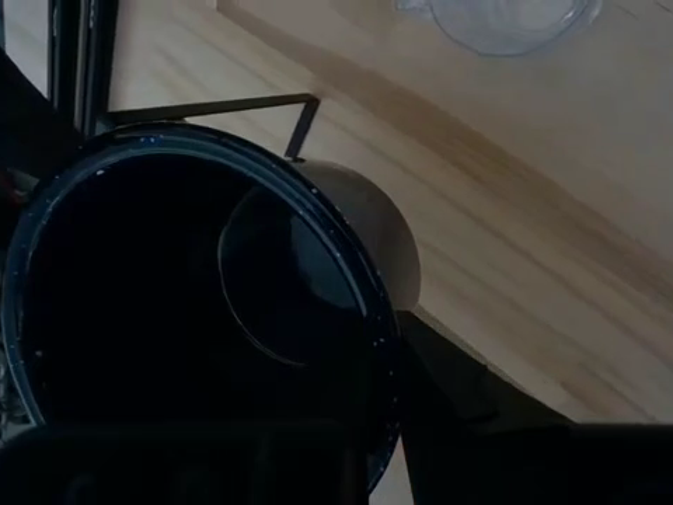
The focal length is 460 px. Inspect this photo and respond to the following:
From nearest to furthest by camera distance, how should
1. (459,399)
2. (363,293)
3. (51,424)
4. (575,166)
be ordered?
(459,399) < (363,293) < (51,424) < (575,166)

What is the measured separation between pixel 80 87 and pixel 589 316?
21.07 inches

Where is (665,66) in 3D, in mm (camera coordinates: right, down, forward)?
(176, -99, 237)

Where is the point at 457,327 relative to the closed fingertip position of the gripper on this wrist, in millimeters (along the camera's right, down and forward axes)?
(84, 39, 247)

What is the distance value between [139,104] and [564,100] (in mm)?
402

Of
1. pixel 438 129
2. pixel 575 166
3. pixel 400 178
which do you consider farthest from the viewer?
pixel 400 178

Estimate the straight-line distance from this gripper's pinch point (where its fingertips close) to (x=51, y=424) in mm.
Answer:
86

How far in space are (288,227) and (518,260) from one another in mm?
209

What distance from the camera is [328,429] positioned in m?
0.036

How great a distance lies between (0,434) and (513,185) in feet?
13.219

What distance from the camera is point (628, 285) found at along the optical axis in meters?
0.280

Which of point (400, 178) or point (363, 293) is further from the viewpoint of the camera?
point (400, 178)

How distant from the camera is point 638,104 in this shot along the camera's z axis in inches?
9.77

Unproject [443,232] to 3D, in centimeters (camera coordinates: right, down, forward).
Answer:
(8.0, -1.5, 33.7)

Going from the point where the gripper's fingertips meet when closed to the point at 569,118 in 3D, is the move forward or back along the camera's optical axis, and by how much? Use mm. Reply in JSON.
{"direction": "forward", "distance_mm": 159}

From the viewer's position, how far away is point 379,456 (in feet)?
0.298

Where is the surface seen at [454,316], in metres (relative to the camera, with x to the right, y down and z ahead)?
(0.093, 0.050, 0.355)

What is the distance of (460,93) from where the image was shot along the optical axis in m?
0.298

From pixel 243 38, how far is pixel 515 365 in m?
0.341

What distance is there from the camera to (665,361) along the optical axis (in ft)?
0.930

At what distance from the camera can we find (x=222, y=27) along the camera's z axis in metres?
0.387

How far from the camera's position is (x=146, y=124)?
0.094m

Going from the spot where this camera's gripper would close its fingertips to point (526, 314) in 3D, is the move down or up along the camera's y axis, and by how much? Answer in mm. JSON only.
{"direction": "down", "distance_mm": 25}

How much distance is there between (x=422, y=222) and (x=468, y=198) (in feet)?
0.134

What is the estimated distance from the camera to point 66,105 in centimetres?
51.9

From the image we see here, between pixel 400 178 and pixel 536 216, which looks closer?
pixel 536 216

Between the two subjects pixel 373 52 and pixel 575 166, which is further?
pixel 373 52
